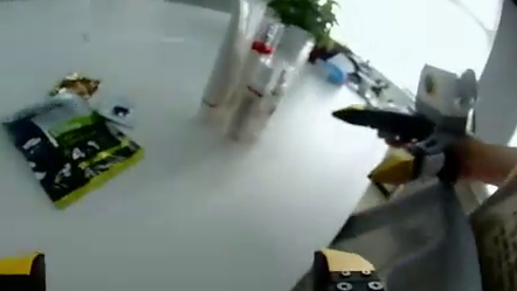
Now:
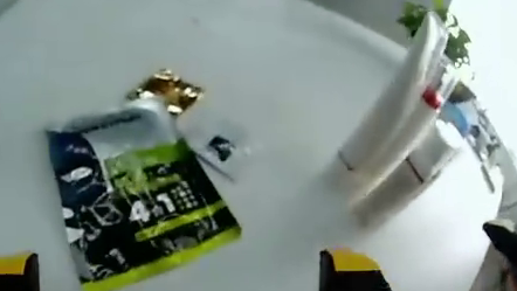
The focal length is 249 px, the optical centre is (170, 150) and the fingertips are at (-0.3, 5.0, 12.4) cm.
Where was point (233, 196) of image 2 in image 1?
[135, 135]
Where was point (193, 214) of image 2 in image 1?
[113, 148]
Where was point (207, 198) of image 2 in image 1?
[119, 139]
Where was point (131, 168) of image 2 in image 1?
[66, 131]
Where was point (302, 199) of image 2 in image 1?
[185, 131]
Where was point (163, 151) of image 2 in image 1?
[84, 120]
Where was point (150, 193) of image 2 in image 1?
[82, 142]
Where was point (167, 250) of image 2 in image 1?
[102, 170]
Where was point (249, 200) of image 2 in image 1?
[146, 136]
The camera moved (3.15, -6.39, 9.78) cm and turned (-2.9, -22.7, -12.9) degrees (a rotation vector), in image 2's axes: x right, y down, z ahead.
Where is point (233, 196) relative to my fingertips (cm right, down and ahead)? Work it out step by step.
Match in image 1: (135, 135)
Lens distortion: small
Without the rotation = (135, 135) rotated by (2.9, 22.7, 12.9) degrees = (240, 125)
Shift in y = 125 - 196 = -71 px
Pixels from centre = 125 - 150 = -25 px
Depth = (focal length * move down - pixels from centre * move ahead) / shift = (249 * (-6.39) - (-25) * 9.78) / (-71) = (-1591.11 - (-244.5)) / (-71) = -1346.61 / (-71) = 19.0 cm
Right of the camera ≈ 5.0 cm
Down from the camera ≈ 3.7 cm
From the fingertips = (right, down, depth) - fingertips = (5.0, 3.7, 19.0) - (-0.3, 5.0, 12.4) = (5.3, -1.3, 6.6) cm
Would closing now pinch that exact spot? no
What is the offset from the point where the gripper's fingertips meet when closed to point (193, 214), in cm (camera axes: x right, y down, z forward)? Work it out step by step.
Match in image 1: (113, 148)
Lens distortion: small
Without the rotation = (113, 148) rotated by (2.9, 22.7, 12.9) degrees = (216, 134)
Shift in y = 134 - 214 = -80 px
Pixels from centre = 134 - 150 = -16 px
Depth = (focal length * move down - pixels from centre * move ahead) / shift = (249 * (-6.39) - (-16) * 9.78) / (-80) = (-1591.11 - (-156.48)) / (-80) = -1434.63 / (-80) = 17.9 cm
Right of the camera ≈ 1.7 cm
Down from the camera ≈ 4.8 cm
From the fingertips = (right, down, depth) - fingertips = (1.7, 4.8, 17.9) - (-0.3, 5.0, 12.4) = (2.0, -0.2, 5.5) cm
Would closing now pinch that exact spot? no
